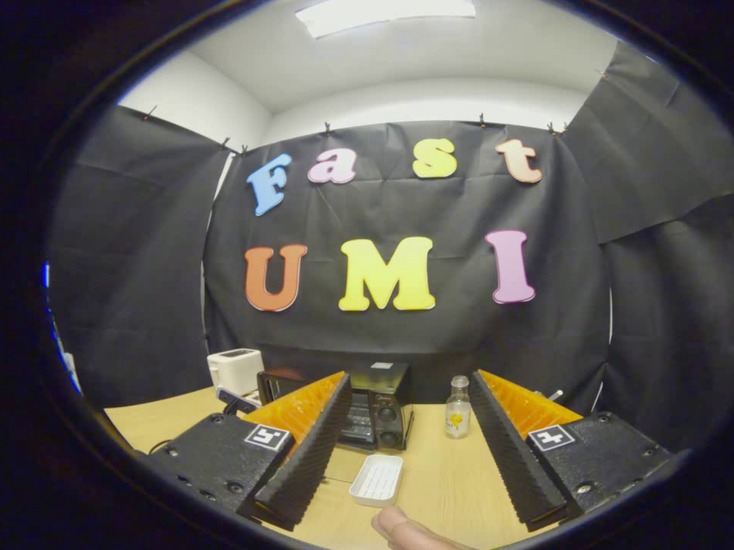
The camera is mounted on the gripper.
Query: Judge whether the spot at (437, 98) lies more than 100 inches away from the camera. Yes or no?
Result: no
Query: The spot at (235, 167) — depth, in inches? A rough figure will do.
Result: 45
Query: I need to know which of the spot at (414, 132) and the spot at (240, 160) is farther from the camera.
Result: spot at (240, 160)
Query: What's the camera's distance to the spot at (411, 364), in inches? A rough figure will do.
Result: 32
